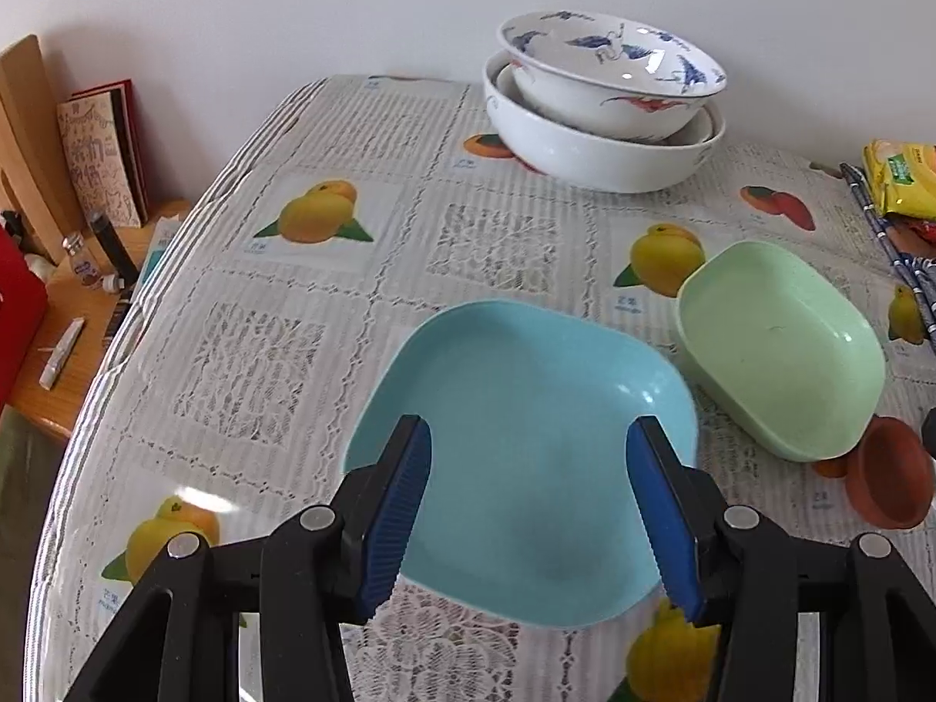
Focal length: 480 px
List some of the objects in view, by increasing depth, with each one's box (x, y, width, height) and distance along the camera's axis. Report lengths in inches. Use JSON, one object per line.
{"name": "blue plastic tray", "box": [344, 301, 353, 326], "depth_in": 7.9}
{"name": "brown cup", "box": [845, 416, 90, 113], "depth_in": 8.2}
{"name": "green plastic tray", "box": [676, 241, 209, 221], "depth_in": 11.1}
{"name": "white bowl", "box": [484, 53, 241, 140], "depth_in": 11.9}
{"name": "white bowl", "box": [498, 11, 228, 132], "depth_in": 15.8}

